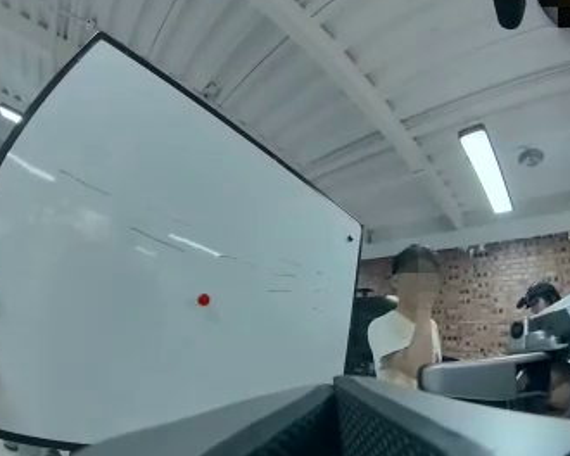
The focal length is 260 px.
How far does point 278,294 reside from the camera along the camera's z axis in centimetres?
94.9

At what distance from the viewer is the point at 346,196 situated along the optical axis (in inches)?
151.42

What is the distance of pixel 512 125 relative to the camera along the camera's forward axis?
185.8 cm

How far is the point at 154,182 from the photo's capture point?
722 millimetres

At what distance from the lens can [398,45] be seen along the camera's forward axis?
1.685 metres

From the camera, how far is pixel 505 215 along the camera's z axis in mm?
2878

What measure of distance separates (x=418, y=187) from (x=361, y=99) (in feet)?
5.664

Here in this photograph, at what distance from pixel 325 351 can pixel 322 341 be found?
0.056 metres

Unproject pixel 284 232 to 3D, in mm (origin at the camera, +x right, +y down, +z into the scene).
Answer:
(-4, 16, 1017)

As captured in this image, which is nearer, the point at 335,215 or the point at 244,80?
the point at 335,215

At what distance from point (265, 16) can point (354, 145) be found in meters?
1.618

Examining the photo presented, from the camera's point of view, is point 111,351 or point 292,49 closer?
point 111,351

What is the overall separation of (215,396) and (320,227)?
0.793 m

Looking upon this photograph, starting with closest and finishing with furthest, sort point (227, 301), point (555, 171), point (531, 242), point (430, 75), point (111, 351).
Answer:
1. point (111, 351)
2. point (227, 301)
3. point (430, 75)
4. point (555, 171)
5. point (531, 242)

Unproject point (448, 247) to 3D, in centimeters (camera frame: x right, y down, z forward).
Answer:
(239.6, 27.0, 335.8)

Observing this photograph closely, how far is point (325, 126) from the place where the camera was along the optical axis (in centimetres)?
270.9

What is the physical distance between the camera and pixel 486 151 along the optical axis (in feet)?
5.610

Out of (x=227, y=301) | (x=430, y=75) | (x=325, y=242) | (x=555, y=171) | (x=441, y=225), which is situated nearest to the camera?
(x=227, y=301)

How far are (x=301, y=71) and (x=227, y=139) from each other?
168.8 cm

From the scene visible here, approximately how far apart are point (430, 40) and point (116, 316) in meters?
2.404

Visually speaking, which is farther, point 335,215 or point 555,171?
point 555,171

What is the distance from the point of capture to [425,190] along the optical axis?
3.198m

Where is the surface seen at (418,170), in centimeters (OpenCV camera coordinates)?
(143.1, -65.7, 256.8)
